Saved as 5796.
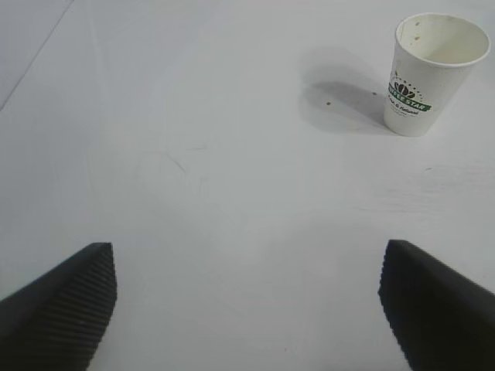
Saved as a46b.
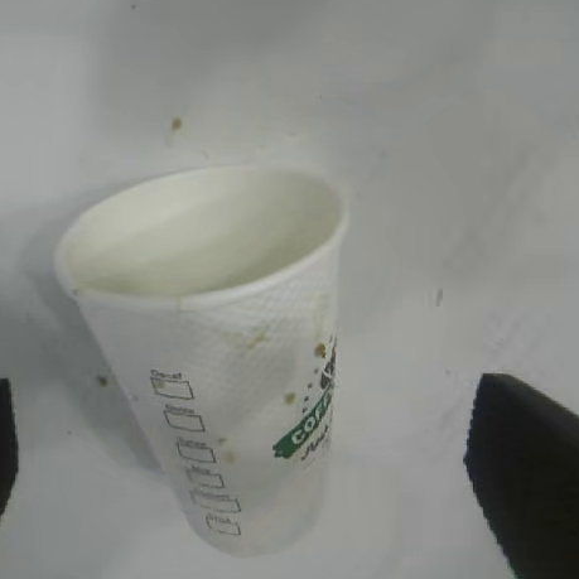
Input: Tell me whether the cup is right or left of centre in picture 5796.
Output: right
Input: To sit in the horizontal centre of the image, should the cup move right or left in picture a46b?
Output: right
